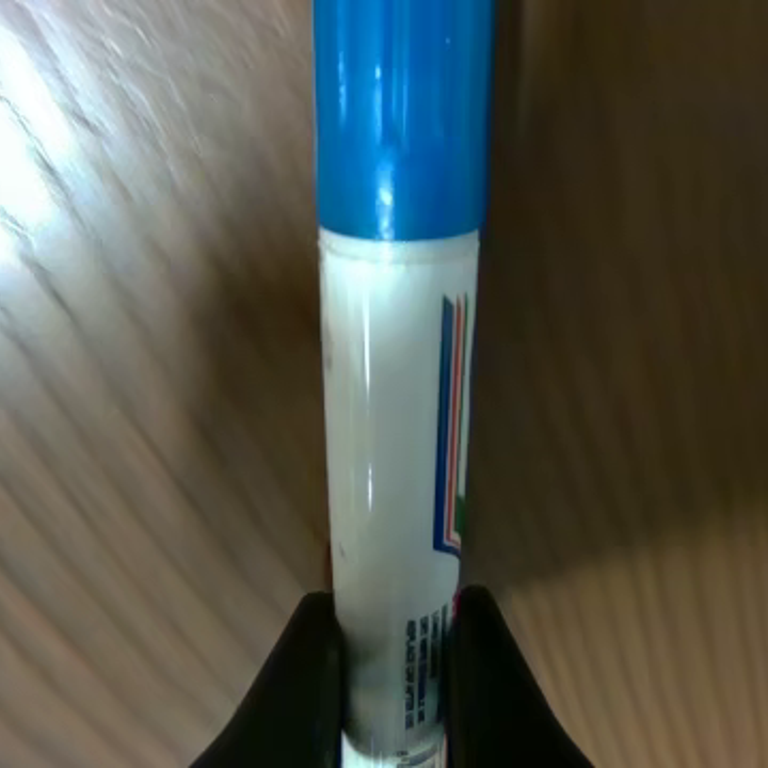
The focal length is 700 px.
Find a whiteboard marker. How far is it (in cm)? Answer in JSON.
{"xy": [402, 50], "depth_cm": 5.4}
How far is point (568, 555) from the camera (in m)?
0.102
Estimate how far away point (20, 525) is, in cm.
8.8
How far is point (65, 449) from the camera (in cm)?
8.3
